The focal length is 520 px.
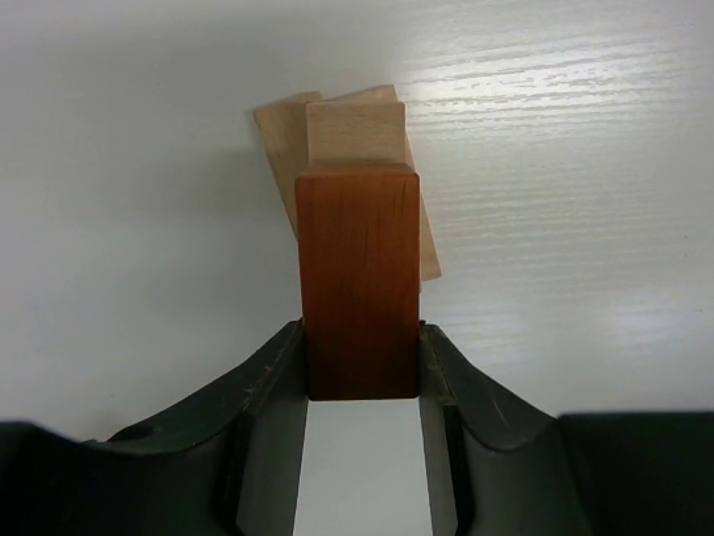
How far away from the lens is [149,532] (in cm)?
5.6

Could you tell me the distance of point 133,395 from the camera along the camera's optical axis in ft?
0.788

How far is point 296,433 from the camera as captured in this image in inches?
4.80

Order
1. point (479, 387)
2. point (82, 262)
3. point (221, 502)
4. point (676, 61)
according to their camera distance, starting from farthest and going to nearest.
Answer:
point (82, 262) > point (676, 61) > point (479, 387) > point (221, 502)

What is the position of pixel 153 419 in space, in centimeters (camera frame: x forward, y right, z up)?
(8.3, -3.2, -2.4)

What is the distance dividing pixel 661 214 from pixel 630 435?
0.679 feet

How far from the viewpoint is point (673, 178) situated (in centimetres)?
20.1

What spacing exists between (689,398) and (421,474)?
13.2cm

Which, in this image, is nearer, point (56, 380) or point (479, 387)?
point (479, 387)

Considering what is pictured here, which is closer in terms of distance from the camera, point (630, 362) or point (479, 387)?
point (479, 387)

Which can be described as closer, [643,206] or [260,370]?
[260,370]

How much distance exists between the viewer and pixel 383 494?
0.834 feet

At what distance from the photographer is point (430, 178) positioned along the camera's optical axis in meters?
0.204

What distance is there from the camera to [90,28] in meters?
0.192

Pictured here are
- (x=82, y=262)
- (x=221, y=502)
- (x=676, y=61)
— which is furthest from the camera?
(x=82, y=262)

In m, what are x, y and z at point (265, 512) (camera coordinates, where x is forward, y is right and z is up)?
(0.093, -0.016, -0.044)

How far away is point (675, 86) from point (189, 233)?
0.199 meters

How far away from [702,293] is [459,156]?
12.4cm

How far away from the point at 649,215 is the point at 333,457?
178mm

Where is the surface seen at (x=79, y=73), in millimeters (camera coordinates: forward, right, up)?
(197, -103, 72)

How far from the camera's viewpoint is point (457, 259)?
0.704 ft

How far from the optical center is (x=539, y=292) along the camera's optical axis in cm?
21.8

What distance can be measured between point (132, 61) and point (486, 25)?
13.1 cm
